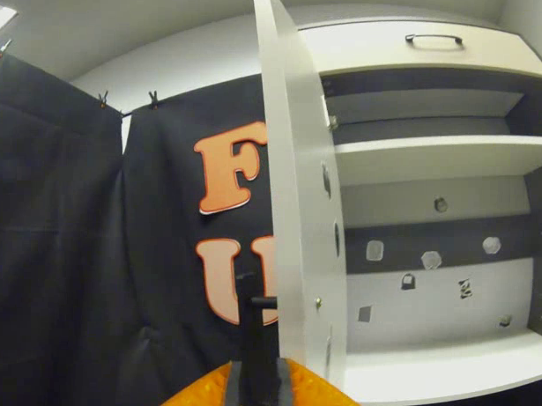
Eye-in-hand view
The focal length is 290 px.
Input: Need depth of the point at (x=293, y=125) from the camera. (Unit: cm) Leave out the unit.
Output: 17
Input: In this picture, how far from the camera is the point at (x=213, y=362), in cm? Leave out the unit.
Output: 79
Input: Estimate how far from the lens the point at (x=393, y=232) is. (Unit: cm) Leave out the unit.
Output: 60
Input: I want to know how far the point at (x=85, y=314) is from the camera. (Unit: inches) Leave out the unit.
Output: 29
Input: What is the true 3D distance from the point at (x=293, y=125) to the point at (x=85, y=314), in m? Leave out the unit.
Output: 0.98
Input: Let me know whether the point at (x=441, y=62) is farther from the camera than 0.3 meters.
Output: yes
